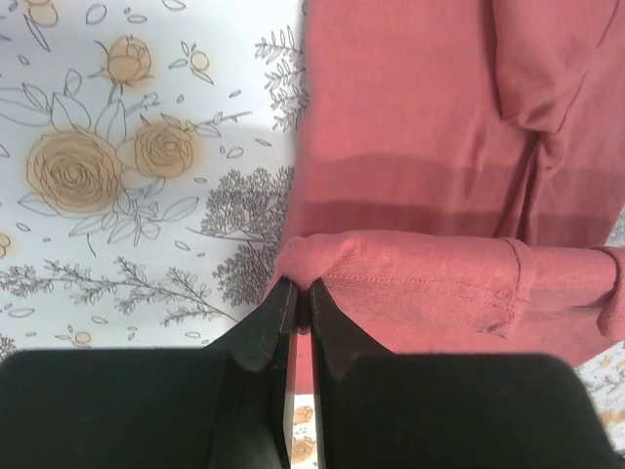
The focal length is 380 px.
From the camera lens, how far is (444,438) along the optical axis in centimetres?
2.9

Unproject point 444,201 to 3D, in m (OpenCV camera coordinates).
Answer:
(0.082, -0.021, 0.224)

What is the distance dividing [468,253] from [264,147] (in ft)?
0.356

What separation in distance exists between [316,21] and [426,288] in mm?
128

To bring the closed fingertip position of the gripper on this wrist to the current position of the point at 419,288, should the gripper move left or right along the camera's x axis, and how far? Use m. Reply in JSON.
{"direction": "right", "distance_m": 0.049}

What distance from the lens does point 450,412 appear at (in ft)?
0.099

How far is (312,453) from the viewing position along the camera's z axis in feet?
1.006

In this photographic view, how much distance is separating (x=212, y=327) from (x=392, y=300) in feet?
0.390

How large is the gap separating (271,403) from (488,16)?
8.15 inches

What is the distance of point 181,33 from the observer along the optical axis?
16.2cm

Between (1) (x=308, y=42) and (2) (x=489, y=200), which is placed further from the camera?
(2) (x=489, y=200)

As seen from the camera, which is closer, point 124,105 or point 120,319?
point 124,105

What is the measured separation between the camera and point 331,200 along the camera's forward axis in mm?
208

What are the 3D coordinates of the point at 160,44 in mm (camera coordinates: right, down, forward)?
(-62, -83, 162)

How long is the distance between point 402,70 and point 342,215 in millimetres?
79

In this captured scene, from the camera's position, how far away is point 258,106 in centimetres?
18.3

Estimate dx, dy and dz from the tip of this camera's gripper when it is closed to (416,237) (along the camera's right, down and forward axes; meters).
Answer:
(0.048, -0.018, 0.009)

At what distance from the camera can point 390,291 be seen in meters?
0.155

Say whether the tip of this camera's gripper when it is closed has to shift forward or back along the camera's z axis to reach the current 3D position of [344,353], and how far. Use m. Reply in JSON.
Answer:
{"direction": "back", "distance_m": 0.074}

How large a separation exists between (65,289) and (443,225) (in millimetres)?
212

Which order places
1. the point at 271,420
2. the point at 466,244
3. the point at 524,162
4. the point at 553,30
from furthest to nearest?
the point at 524,162 → the point at 553,30 → the point at 466,244 → the point at 271,420

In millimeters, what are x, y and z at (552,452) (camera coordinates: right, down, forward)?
(19, 16, 28)

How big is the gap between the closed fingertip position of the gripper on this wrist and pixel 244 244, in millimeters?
72

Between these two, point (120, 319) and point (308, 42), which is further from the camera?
point (120, 319)

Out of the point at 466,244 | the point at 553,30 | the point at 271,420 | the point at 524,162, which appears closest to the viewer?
the point at 271,420

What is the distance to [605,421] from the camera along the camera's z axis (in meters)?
0.030

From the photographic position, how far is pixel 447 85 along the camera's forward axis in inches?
7.77
